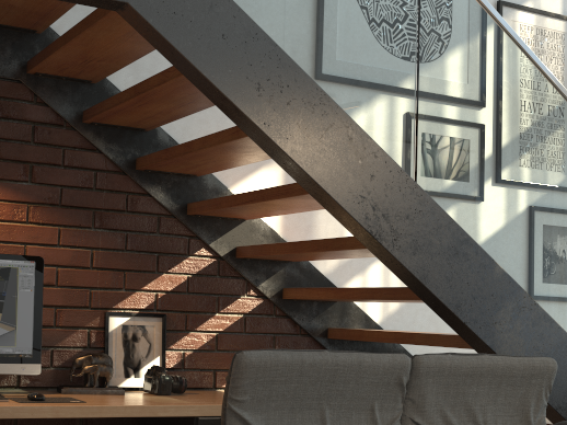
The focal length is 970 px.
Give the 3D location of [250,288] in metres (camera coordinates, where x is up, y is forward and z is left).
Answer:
(-0.35, 4.41, 0.15)

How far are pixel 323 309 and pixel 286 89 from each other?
1.67m

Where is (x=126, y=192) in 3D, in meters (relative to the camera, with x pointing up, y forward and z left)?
(0.09, 4.15, 0.68)

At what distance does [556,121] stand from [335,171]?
1.09m

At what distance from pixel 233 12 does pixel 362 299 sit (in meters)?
1.39

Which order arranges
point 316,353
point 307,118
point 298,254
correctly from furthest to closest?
point 298,254, point 307,118, point 316,353

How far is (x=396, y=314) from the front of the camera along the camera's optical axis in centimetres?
481

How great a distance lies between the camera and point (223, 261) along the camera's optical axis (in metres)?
4.35

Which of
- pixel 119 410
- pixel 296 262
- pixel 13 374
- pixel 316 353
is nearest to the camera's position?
pixel 316 353

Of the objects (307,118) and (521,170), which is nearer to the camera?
(307,118)

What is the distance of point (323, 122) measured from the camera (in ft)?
10.6

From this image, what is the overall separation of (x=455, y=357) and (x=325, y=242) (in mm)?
736

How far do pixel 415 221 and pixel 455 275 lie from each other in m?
0.25

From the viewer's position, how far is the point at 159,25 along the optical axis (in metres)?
2.94

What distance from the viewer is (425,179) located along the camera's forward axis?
11.4ft

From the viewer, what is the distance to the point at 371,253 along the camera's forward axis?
148 inches

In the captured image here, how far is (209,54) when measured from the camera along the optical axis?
3027 mm

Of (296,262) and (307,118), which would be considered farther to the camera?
(296,262)

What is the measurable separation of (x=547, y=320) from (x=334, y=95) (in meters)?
1.19

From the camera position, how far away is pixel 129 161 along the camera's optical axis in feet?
13.6

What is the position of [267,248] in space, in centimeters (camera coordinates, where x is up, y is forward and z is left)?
(-15, 413, 7)

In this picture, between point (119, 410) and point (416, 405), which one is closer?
point (416, 405)

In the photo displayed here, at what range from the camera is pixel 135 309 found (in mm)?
4126
